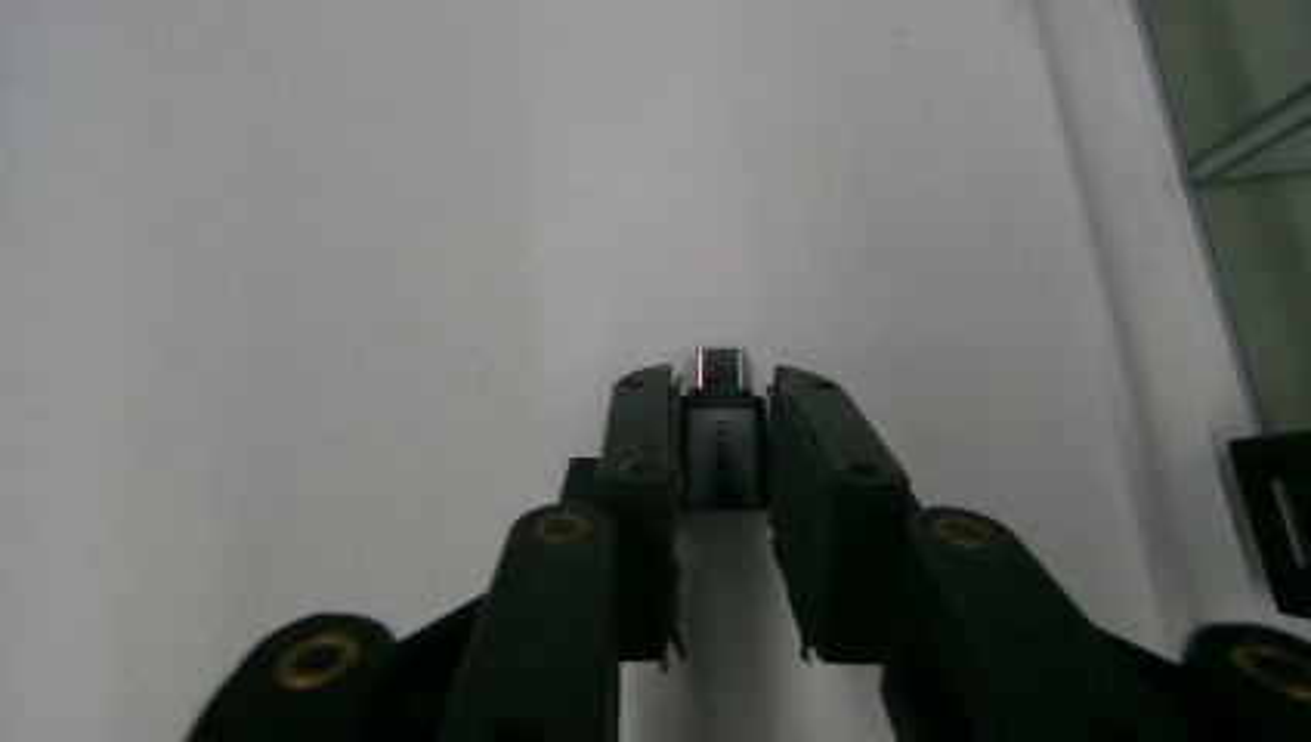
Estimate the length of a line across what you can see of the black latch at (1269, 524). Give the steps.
True size ≈ 2.4 cm
Edge pixels: (1269, 437), (1269, 588)
Size in the image = 588 - 437 = 151 px
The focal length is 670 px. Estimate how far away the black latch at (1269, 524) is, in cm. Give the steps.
Distance = focal length × true size / size in the image = 670 × 2.4 / 151 = 10.6 cm
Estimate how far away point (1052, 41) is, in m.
0.126
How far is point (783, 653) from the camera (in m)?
0.107
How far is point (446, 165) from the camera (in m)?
0.123
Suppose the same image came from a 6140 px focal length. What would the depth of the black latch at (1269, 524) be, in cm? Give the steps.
Distance = focal length × true size / size in the image = 6140 × 2.4 / 151 = 97.6 cm
